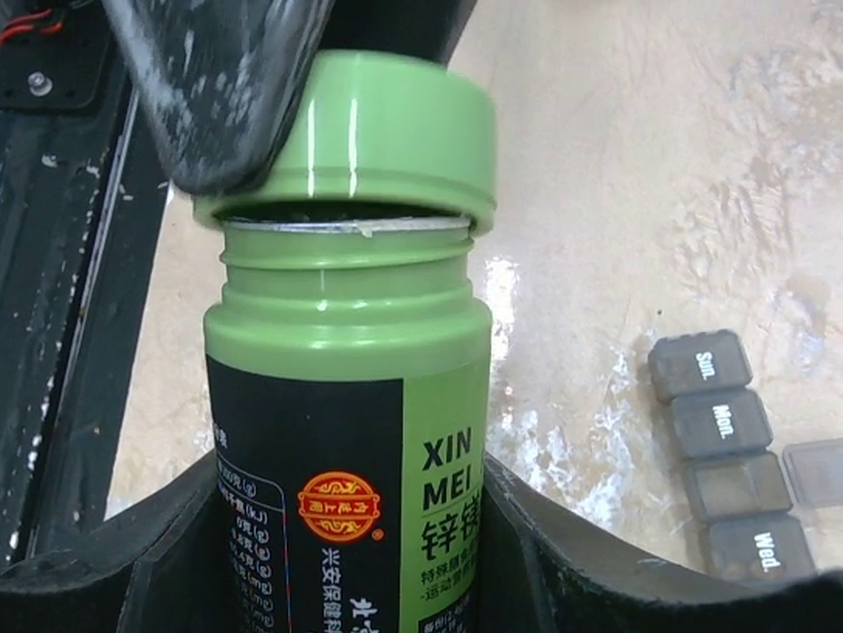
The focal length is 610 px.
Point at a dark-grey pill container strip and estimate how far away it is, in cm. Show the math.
Position in the image: (743, 466)
Endpoints: (682, 474), (768, 447)
Size in the image = sqrt((768 - 682)**2 + (474 - 447)**2) = 90 px
True size ~ 3.8 cm
Distance = focal length * true size / size in the image = 610 * 3.8 / 90 = 25.8 cm
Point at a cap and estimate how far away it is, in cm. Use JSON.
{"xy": [363, 134], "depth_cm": 7.9}
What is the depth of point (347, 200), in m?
0.083
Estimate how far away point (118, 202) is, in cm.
35.8
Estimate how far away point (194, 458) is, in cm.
30.6
